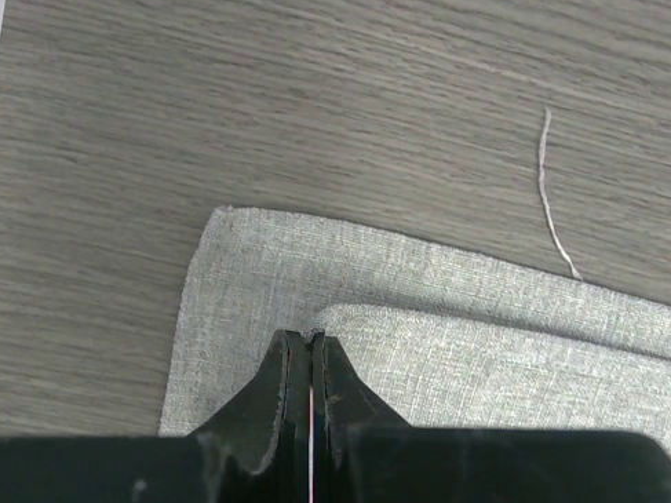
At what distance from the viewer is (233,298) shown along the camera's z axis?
0.534 feet

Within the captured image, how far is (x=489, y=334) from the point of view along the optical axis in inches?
6.60

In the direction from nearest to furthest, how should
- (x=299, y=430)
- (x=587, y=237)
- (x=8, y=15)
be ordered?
(x=299, y=430) < (x=8, y=15) < (x=587, y=237)

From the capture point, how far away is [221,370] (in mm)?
164

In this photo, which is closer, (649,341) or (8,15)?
(8,15)

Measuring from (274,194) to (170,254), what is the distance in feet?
0.118

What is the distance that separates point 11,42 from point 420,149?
0.121 m

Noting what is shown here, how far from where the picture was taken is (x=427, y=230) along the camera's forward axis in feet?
0.547

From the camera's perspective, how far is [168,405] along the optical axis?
164mm

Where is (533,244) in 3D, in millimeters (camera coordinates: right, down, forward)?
(62, -2, 170)

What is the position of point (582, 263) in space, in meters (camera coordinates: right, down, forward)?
(0.078, 0.004, 0.172)

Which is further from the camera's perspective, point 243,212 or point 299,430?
point 243,212

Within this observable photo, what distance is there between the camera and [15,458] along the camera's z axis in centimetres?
3.2

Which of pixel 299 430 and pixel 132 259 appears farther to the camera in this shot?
pixel 132 259

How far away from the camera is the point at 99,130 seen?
155mm

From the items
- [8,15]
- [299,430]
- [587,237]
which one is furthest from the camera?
[587,237]

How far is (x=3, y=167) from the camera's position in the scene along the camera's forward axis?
0.154m

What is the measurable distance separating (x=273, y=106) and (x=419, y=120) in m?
0.043

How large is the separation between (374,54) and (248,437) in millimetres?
122

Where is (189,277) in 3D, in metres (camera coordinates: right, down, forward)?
(-0.044, 0.008, 0.160)

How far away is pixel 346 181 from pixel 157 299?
67 mm

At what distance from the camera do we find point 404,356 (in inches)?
6.52
